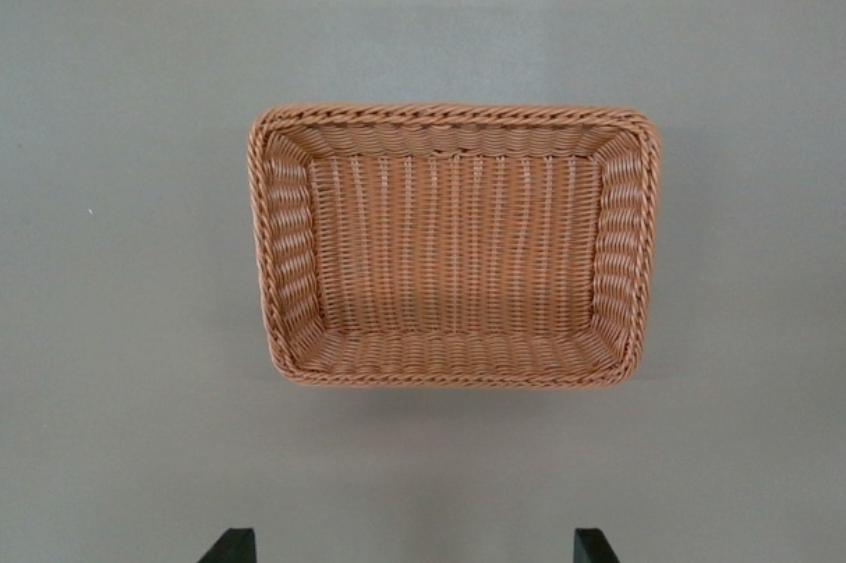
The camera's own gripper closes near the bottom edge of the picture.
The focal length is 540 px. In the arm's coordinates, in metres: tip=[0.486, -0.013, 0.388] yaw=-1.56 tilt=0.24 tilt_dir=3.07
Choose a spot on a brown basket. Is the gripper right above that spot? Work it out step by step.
Brown basket: pixel (448, 245)
Where the gripper would land: (446, 274)
Gap right in the image ≈ 0.002 m
Gap up in the image ≈ 0.028 m
Image right, in the arm's axes = (cos(yaw), sin(yaw)) = (cos(-1.56), sin(-1.56)) = (0.011, -1.000)
Image up, in the arm's axes = (-sin(yaw), cos(yaw)) = (1.000, 0.011)
Move = gap right * image right + gap up * image up = 0.002 * (0.011, -1.000) + 0.028 * (1.000, 0.011) = (0.028, -0.002) m
New position = tip + move = (0.486, -0.013) + (0.028, -0.002) = (0.514, -0.015) m
Length of the move = sqrt(0.028^2 + (-0.002)^2) = 0.028 m
Lined up (within 0.02 m)? 0.028 >= 0.02, so no
